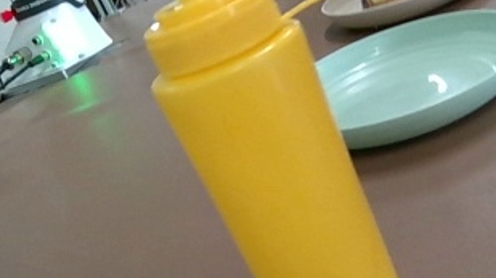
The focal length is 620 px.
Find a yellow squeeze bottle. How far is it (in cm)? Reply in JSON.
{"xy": [239, 92], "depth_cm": 16.5}
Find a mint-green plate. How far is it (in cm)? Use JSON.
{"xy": [410, 79], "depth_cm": 48.3}
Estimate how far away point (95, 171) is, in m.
0.584
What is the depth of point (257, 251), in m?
0.192
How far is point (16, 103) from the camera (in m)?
1.051
